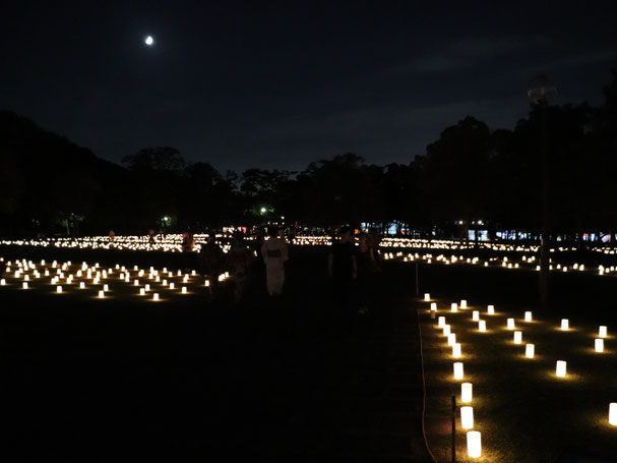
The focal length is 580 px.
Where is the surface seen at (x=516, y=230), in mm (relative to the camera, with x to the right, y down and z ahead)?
(24599, -114, 67599)

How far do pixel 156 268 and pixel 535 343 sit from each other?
66.9 feet

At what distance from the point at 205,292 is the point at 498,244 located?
46.8 metres

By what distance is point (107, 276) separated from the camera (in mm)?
23300

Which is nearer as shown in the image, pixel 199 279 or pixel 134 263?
pixel 199 279

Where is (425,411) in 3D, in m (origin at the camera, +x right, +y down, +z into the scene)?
(1.26, 1.94, 6.21)

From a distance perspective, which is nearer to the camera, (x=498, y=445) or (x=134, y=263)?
(x=498, y=445)

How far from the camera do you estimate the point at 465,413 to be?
5.58 m

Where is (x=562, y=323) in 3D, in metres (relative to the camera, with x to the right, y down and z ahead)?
(4.97, 1.79, 11.18)

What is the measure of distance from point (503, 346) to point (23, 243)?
5527 cm

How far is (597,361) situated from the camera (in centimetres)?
845

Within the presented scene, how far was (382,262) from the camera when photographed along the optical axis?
3122 cm

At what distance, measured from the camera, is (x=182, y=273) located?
24.2 meters

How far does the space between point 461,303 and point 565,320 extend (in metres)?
3.30

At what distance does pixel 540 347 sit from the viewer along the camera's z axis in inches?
374

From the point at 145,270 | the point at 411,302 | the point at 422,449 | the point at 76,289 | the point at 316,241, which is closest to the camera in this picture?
the point at 422,449

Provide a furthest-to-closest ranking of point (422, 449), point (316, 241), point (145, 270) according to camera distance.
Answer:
point (316, 241), point (145, 270), point (422, 449)

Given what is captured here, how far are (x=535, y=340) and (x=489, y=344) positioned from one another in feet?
3.21

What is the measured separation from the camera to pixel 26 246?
163 ft

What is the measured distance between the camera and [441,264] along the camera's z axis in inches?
1181

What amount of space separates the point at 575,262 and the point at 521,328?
19.6 meters

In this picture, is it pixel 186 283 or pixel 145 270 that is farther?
pixel 145 270

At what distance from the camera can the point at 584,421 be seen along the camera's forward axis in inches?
230
